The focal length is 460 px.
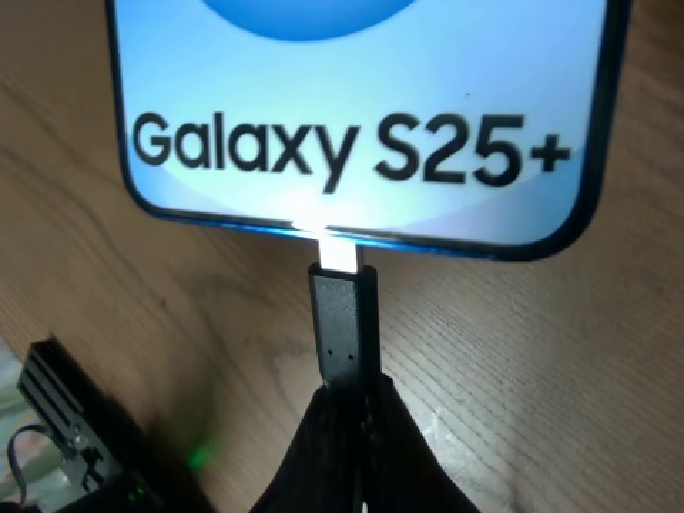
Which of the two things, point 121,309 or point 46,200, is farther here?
point 46,200

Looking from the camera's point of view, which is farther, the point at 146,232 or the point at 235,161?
the point at 146,232

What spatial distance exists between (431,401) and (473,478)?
0.052m

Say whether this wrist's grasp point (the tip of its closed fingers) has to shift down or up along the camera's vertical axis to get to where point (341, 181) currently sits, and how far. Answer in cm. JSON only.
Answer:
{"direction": "up", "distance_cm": 4.5}

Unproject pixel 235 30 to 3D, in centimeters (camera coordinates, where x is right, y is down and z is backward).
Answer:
(-1.5, -3.1, -6.3)

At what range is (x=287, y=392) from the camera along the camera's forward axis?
1.139 ft

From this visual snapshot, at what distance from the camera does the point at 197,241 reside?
1.255 ft

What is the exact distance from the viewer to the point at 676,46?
0.227 meters

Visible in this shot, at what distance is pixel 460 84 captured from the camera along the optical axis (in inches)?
2.17

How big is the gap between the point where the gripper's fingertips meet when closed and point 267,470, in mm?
301

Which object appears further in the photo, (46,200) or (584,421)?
(46,200)

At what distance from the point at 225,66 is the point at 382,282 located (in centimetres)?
24.9

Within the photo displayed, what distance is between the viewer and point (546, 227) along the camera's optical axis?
0.056 metres

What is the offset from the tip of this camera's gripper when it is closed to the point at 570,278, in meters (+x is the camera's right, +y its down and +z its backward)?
(0.126, -0.022, -0.159)

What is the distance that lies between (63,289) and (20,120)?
195 millimetres

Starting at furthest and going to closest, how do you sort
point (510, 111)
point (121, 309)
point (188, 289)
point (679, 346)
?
1. point (121, 309)
2. point (188, 289)
3. point (679, 346)
4. point (510, 111)

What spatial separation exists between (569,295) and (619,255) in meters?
0.033

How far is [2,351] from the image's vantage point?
0.874 metres

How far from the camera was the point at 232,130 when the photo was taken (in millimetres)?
67

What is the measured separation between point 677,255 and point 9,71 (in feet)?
2.082

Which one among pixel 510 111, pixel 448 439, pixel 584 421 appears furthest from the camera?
pixel 448 439

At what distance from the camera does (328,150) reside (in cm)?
6.2

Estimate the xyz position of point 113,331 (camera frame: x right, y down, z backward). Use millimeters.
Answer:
(-217, 71, -438)

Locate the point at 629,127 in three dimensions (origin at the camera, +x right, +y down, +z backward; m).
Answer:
(0.149, -0.067, -0.238)

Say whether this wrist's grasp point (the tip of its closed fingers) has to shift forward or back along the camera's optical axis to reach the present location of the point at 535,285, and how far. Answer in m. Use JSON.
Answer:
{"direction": "forward", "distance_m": 0.168}

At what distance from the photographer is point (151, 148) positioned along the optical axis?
7.2 cm

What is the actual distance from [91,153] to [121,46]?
43.2 cm
